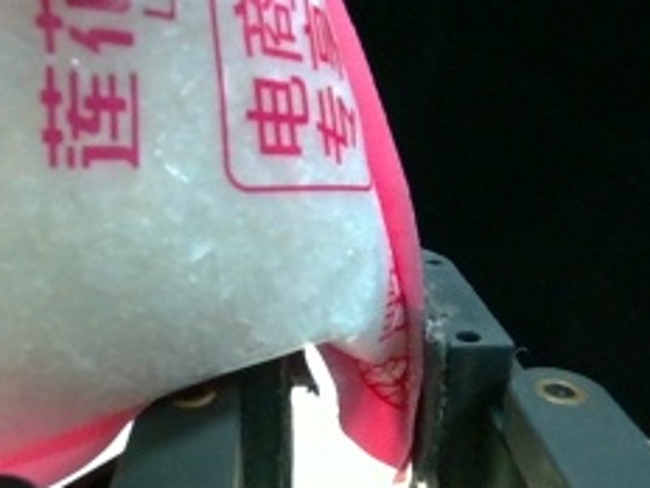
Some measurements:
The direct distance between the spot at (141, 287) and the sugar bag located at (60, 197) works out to 13 millimetres.
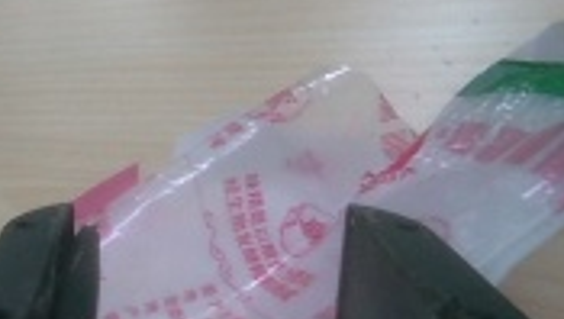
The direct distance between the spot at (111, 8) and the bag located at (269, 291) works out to 292 millimetres.
